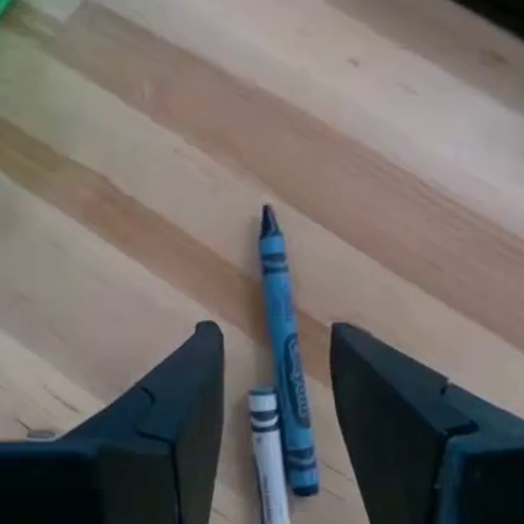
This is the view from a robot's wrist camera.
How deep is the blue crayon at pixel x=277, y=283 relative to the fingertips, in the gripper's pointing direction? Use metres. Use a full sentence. The forward offset of the blue crayon at pixel x=277, y=283 from the gripper's fingertips along the approach axis is 0.044 metres.
